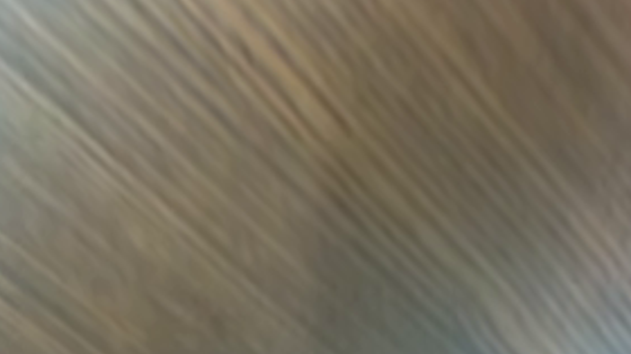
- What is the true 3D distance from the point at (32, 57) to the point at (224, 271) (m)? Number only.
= 0.064
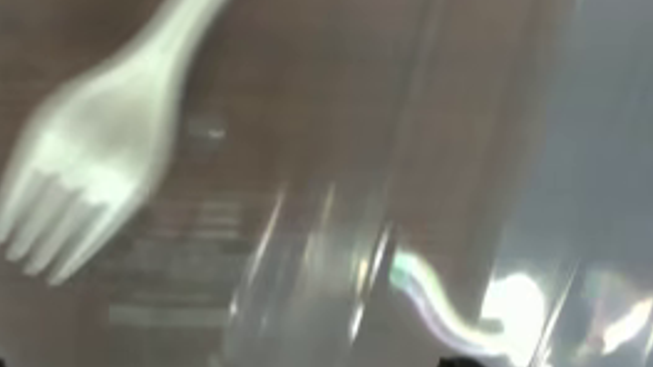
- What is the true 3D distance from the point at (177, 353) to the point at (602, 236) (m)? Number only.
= 0.128
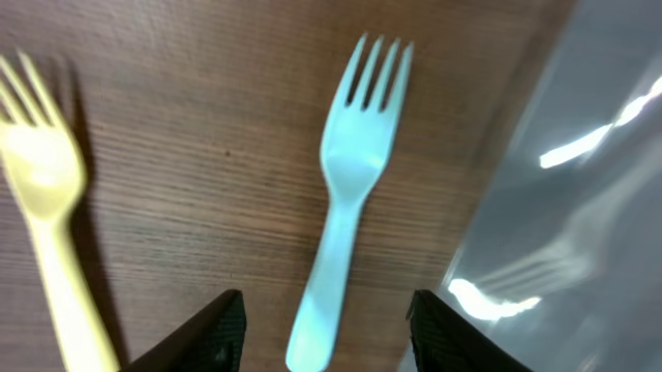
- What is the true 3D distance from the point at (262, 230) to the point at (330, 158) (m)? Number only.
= 0.044
